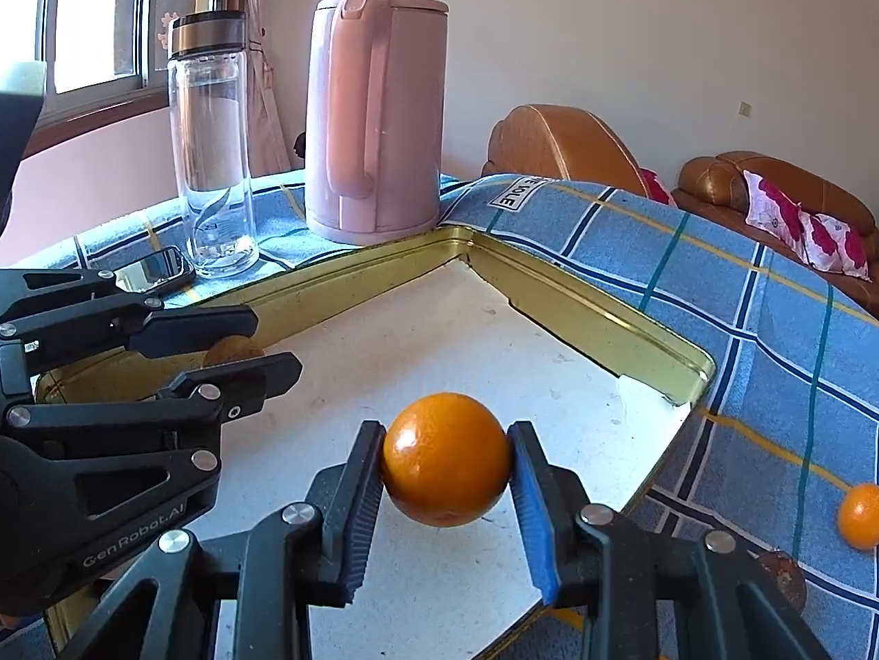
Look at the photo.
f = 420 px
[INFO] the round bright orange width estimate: 3.5 cm
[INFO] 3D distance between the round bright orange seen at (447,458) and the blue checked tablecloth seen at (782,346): 29.0 cm
